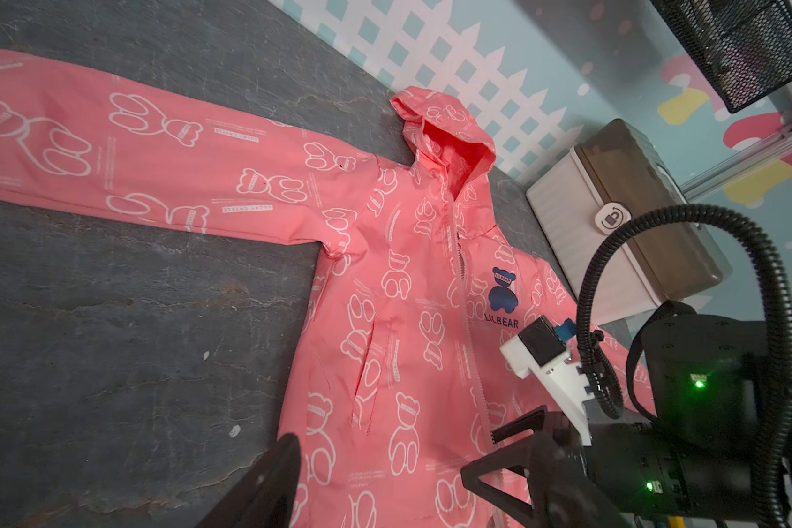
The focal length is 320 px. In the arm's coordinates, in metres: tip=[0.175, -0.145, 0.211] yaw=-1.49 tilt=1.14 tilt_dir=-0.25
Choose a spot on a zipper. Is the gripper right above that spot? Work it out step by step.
Zipper: pixel (467, 331)
Spot straight below the gripper: (254, 475)
Error right in the picture ≈ 0.218 m
Error up in the picture ≈ 0.151 m
Picture right, in the arm's axes = (cos(yaw), sin(yaw)) = (cos(-1.49), sin(-1.49)) = (0.081, -0.997)
Picture up, in the arm's axes = (-sin(yaw), cos(yaw)) = (0.997, 0.081)
Move = error right × picture right + error up × picture up = 0.218 × (0.081, -0.997) + 0.151 × (0.997, 0.081) = (0.168, -0.205) m
Goal = tip + move = (0.175, -0.145) + (0.168, -0.205) = (0.343, -0.350) m
Length of the move = √(0.168² + (-0.205)²) = 0.265 m
Lined up (within 0.02 m)? 0.265 ≥ 0.02, so no
